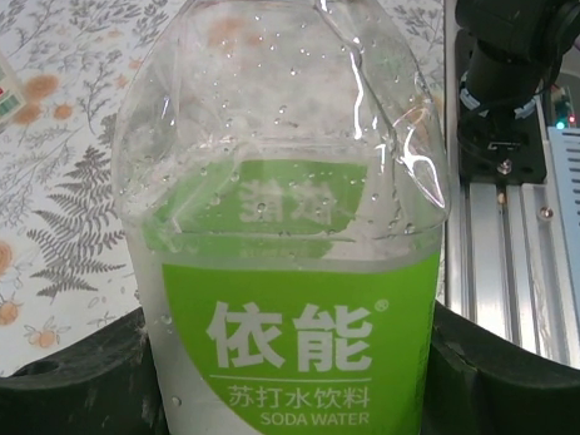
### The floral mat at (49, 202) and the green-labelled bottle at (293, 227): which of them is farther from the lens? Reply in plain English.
Depth comparison of the floral mat at (49, 202) and the green-labelled bottle at (293, 227): the farther is the floral mat.

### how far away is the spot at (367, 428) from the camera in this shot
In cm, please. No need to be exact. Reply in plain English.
The spot at (367, 428) is at a depth of 8 centimeters.

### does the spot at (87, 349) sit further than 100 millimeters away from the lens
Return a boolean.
False

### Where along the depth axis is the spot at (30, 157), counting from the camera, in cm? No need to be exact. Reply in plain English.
From where the picture was taken, the spot at (30, 157) is about 47 centimeters away.

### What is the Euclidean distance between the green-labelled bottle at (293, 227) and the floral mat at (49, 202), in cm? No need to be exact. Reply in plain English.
Measured point to point, the green-labelled bottle at (293, 227) and the floral mat at (49, 202) are 43 centimeters apart.

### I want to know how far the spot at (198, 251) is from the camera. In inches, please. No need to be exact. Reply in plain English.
Along the camera's viewing axis, the spot at (198, 251) is 3 inches out.

